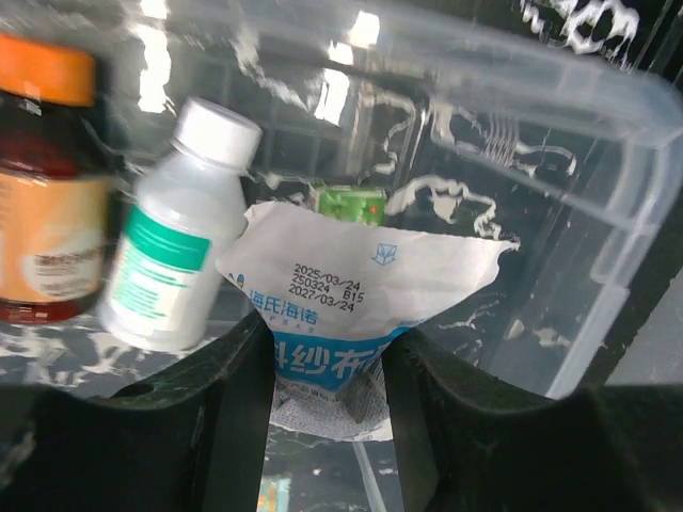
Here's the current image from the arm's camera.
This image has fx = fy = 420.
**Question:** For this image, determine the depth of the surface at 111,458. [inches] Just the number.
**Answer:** 1.8

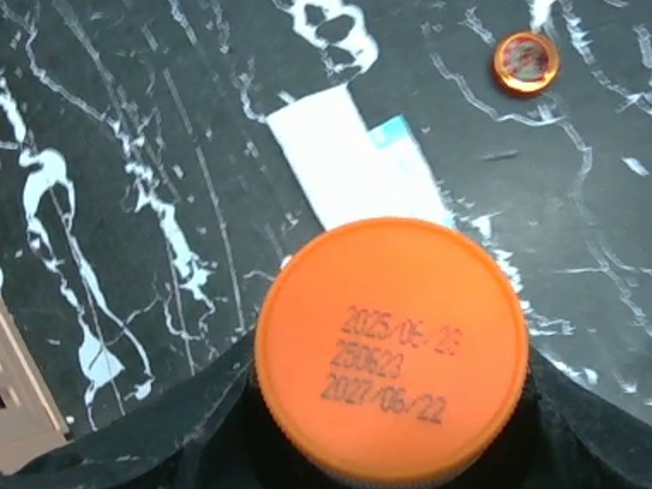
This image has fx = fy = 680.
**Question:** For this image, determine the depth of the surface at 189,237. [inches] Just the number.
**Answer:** 10.5

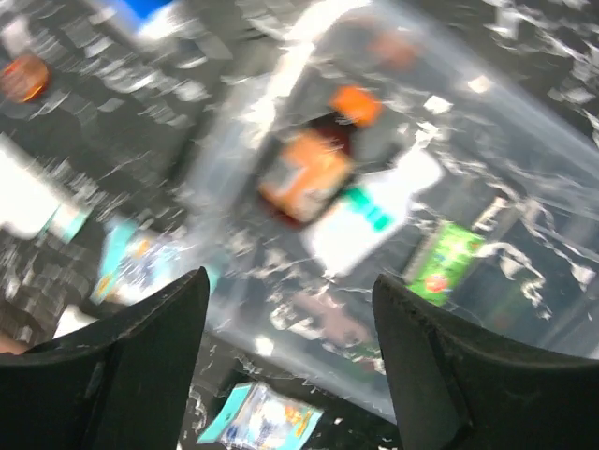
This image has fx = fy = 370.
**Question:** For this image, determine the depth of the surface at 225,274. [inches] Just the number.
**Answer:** 12.2

